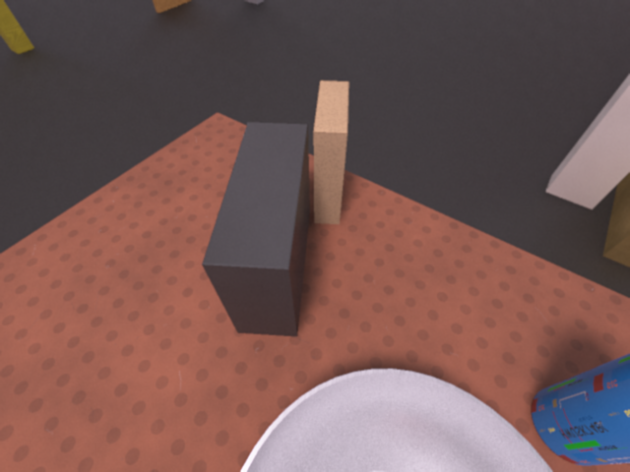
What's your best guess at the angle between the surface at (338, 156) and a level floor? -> 90°.
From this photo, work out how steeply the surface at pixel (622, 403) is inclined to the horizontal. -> 90°.
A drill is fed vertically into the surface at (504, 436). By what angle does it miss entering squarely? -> 82°.
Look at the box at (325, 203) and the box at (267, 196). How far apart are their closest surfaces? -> 6 mm.
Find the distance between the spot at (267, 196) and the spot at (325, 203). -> 120 mm.
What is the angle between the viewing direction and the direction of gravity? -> 37°.
